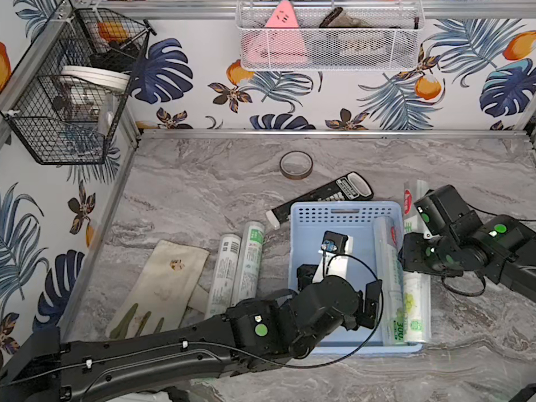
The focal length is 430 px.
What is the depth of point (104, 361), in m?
0.441
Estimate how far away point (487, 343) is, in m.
0.868
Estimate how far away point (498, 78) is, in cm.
114.8
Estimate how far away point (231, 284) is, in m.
0.909
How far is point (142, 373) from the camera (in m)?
0.448
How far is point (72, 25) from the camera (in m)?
0.905
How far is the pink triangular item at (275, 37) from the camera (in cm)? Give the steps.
Real size ≈ 12.2 cm
Opposite edges: (275, 7), (275, 67)
Size in the image = 67 − 7 = 60 px
Depth = focal length × real size ÷ size in the image = 430 × 12.2 ÷ 60 = 87.4 cm
